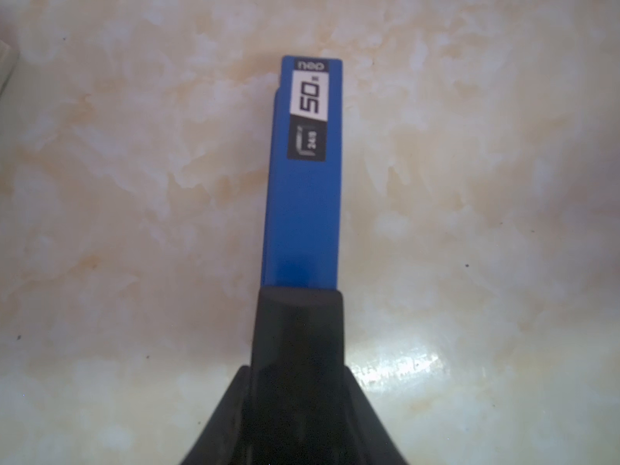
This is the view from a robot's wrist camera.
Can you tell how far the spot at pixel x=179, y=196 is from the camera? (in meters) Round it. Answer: I'd say 0.13 m.
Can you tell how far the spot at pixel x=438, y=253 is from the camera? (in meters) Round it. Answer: I'd say 0.14 m.
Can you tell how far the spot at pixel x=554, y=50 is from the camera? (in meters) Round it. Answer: I'd say 0.14 m.
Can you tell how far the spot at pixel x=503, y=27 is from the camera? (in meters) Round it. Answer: I'd say 0.14 m.
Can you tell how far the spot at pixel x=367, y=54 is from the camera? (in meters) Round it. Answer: I'd say 0.13 m.
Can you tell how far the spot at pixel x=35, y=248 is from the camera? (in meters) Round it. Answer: I'd say 0.12 m.
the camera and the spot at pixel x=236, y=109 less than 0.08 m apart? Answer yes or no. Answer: no
